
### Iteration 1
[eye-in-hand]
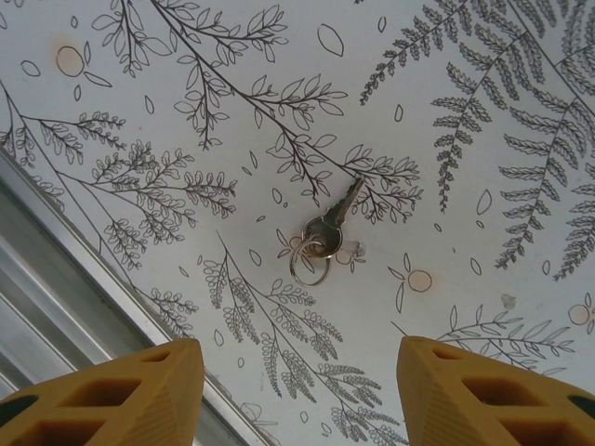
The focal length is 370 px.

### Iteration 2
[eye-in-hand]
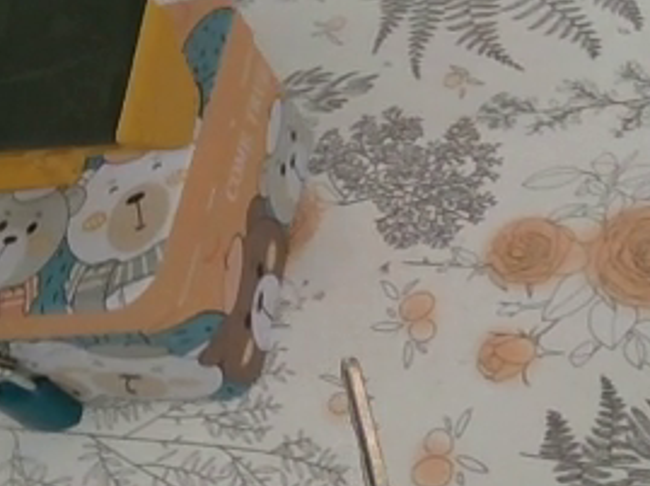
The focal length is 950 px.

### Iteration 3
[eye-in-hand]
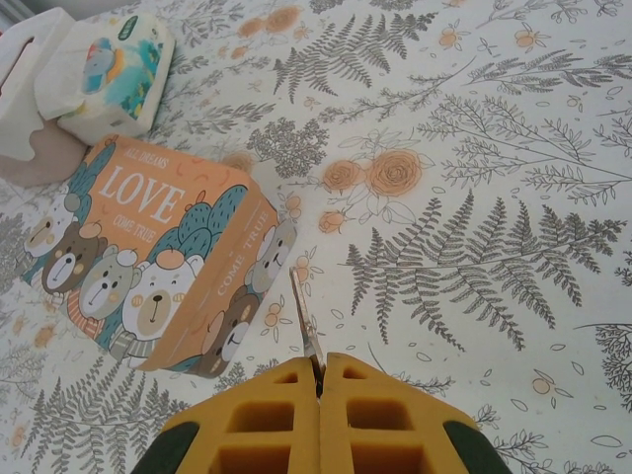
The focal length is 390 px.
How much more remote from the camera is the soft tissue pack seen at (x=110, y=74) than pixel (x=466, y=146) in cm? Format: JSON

{"answer_cm": 13.3}

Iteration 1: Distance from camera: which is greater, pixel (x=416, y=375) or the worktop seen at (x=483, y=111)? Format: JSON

{"answer": "worktop seen at (x=483, y=111)"}

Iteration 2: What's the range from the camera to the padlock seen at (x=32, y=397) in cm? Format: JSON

{"answer_cm": 34.5}

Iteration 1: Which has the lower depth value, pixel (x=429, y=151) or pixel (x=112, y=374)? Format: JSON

{"answer": "pixel (x=112, y=374)"}

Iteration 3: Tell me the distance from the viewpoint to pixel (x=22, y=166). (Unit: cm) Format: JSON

{"answer_cm": 42.3}

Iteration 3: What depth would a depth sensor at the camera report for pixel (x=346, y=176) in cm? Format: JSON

{"answer_cm": 29.7}

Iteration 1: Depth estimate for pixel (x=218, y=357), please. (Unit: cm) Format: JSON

{"answer_cm": 14.3}

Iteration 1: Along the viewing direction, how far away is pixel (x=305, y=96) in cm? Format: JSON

{"answer_cm": 11.3}

